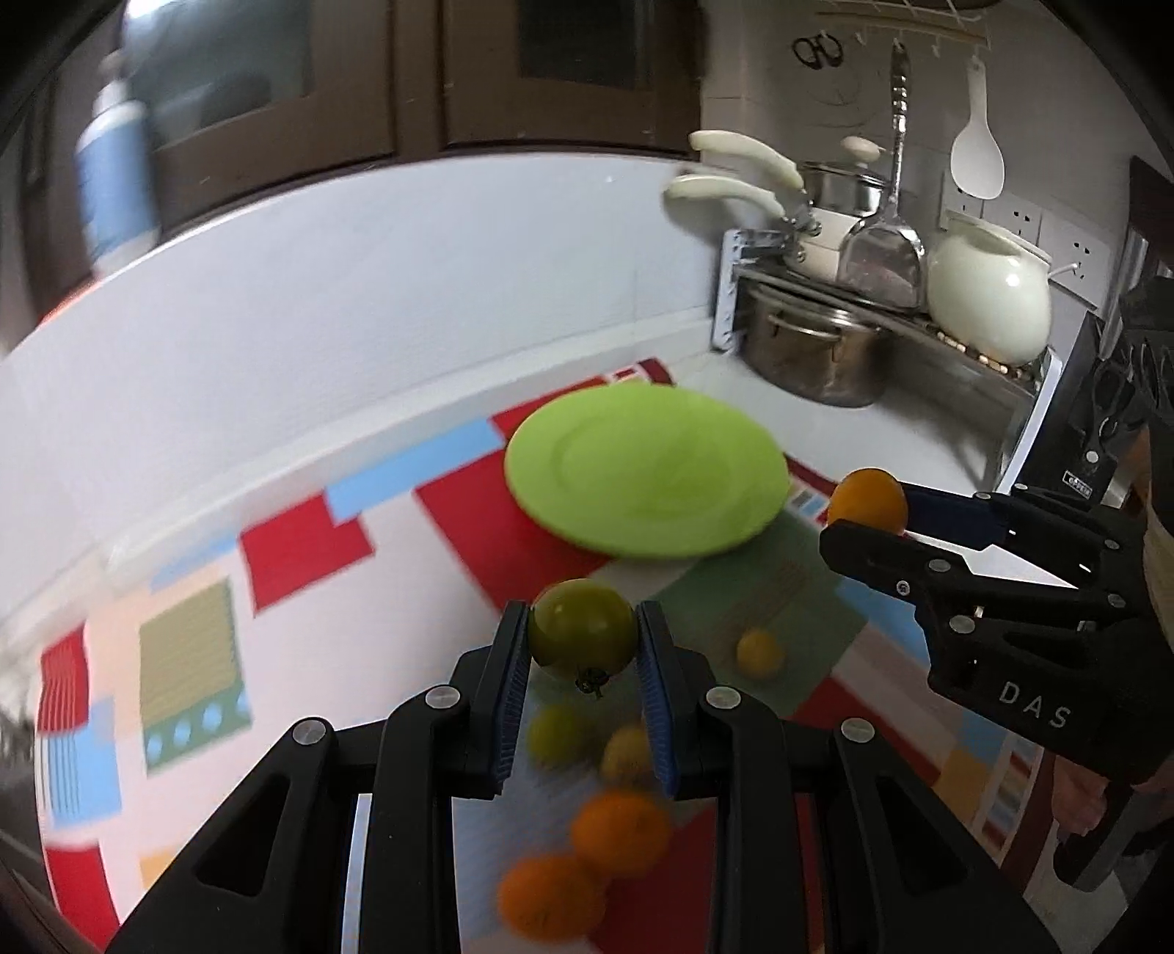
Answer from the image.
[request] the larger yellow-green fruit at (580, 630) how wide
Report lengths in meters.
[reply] ~0.028 meters
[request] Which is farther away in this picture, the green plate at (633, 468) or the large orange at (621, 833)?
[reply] the green plate
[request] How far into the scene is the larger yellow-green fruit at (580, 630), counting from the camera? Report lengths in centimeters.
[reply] ~10.3 centimeters
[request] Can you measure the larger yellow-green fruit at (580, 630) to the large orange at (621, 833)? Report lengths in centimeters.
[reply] ~10.2 centimeters
